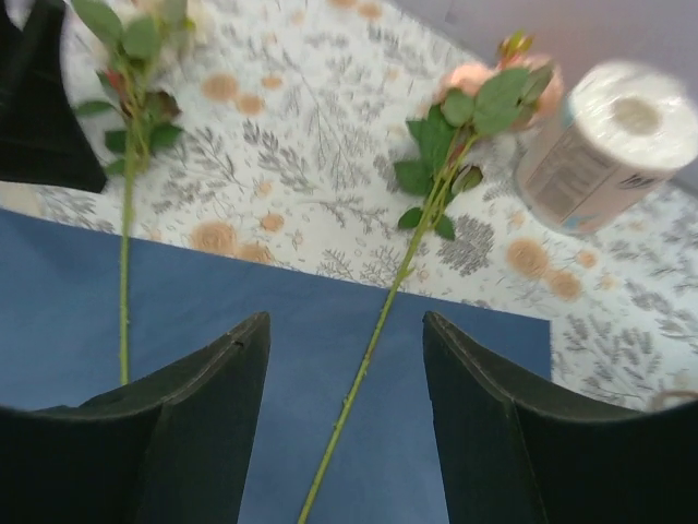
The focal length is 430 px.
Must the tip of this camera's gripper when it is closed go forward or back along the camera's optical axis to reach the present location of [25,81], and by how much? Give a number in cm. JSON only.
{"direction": "forward", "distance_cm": 6.4}

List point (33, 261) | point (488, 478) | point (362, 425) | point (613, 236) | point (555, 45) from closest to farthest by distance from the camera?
point (488, 478) → point (362, 425) → point (33, 261) → point (613, 236) → point (555, 45)

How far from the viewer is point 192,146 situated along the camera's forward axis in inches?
16.55

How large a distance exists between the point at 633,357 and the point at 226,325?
1.141ft

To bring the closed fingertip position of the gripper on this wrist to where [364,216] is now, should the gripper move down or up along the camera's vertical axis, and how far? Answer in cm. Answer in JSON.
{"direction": "up", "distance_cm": 6.6}

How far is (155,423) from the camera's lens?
6.3 cm

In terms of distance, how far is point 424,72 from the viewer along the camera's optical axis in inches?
18.99

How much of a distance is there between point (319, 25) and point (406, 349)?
39.0 cm

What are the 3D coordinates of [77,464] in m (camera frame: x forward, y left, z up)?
(0.050, 0.032, -0.024)

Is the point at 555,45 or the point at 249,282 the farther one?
the point at 555,45

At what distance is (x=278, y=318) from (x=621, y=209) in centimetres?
30.9

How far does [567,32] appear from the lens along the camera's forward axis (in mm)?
434

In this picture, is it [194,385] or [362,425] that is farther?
[362,425]

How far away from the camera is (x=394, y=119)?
1.482 ft

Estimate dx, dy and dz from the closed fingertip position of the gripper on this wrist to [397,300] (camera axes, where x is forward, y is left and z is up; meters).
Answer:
(0.222, -0.043, -0.010)

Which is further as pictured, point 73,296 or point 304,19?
point 304,19

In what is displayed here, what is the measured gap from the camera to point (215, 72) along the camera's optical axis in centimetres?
46.1

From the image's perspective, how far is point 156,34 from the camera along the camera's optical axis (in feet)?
1.32

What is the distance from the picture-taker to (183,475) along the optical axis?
7.3 centimetres

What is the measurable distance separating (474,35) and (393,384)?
1.378 ft

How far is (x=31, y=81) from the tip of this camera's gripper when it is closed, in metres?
0.21

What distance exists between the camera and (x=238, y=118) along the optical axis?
43.8 centimetres

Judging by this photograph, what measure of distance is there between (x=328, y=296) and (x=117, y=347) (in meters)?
0.17

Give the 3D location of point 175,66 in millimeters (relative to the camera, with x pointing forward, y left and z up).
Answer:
(461, 189, 218)

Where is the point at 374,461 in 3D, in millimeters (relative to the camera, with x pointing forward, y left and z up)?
(319, -19, -145)

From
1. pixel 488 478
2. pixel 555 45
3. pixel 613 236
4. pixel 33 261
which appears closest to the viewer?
pixel 488 478

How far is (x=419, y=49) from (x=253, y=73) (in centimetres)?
19.4
